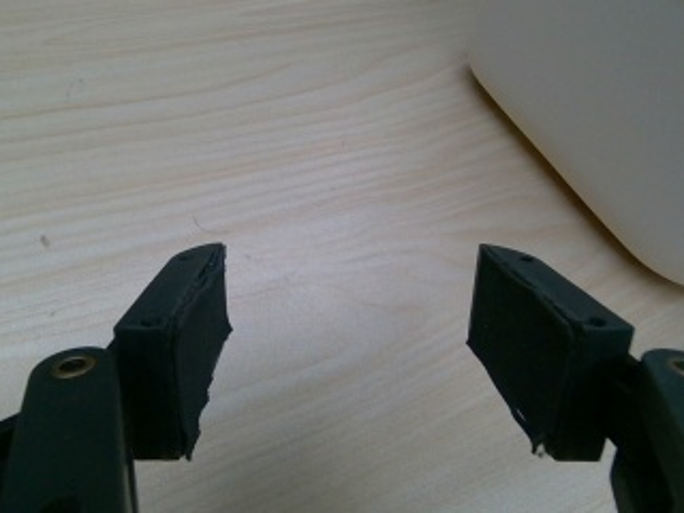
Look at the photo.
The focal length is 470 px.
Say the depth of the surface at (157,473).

121 mm

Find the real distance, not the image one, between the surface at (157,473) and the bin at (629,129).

187 mm

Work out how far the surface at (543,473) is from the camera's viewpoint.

140 mm

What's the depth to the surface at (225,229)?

168 mm

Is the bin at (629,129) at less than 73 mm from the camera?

No

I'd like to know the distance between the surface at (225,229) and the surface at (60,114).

91 mm

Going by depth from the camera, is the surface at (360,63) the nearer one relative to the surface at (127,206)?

No

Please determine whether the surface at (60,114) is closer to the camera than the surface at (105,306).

No

